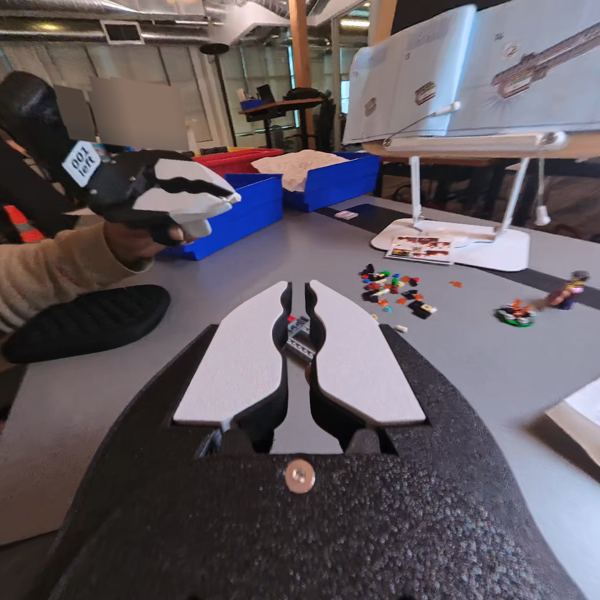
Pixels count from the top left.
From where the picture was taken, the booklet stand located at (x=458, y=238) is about 43 centimetres away.
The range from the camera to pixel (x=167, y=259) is 51 centimetres.
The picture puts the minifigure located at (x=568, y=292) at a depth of 26 centimetres.
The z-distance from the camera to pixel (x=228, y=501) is 5 centimetres.
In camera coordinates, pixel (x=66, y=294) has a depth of 34 centimetres.
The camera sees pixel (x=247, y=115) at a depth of 348 centimetres.
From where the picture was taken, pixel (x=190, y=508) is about 5 centimetres away.
